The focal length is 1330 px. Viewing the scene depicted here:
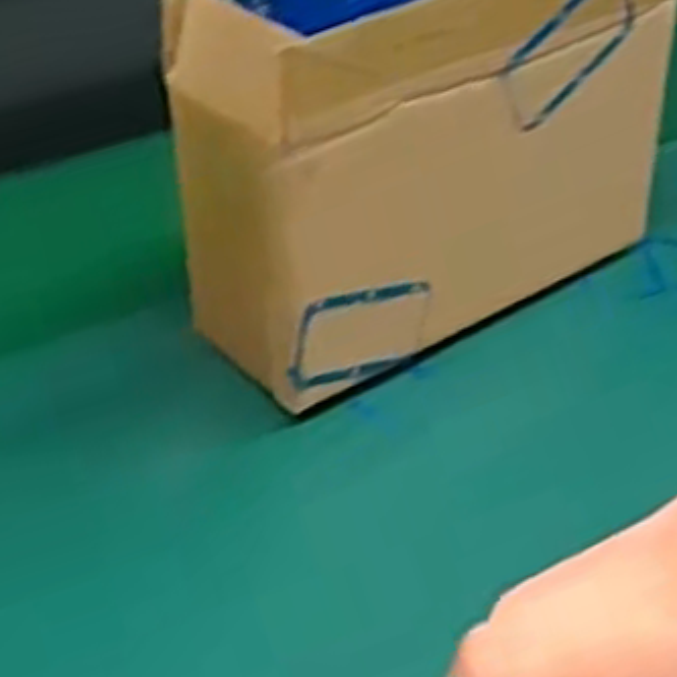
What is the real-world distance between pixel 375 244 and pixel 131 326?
10.7 centimetres

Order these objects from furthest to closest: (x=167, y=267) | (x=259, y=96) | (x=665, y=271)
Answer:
(x=665, y=271)
(x=167, y=267)
(x=259, y=96)

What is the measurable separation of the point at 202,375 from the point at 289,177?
110mm

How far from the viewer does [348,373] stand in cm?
50.2

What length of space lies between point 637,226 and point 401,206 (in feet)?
0.44

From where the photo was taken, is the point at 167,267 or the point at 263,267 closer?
the point at 263,267

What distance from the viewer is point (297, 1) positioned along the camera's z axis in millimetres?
497

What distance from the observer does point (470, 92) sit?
0.48 meters

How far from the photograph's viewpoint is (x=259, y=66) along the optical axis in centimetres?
42.6

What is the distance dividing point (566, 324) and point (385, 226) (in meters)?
0.12

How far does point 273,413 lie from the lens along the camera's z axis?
51.5 centimetres

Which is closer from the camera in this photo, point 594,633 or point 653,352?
point 594,633

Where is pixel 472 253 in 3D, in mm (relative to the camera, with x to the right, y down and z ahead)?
(52, -33, 521)

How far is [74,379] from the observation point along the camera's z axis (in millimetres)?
516

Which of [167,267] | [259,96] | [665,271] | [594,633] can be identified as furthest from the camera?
[665,271]

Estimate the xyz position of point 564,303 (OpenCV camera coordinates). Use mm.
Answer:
(96, -15, 576)

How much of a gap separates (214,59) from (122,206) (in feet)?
0.36

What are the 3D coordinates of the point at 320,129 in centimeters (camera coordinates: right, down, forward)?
(-0.6, -6.9, 44.2)

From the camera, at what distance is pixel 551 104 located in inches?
20.07

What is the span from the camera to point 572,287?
578 mm

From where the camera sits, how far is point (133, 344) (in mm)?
521

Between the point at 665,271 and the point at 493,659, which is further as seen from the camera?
the point at 665,271

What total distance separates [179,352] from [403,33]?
0.16 meters
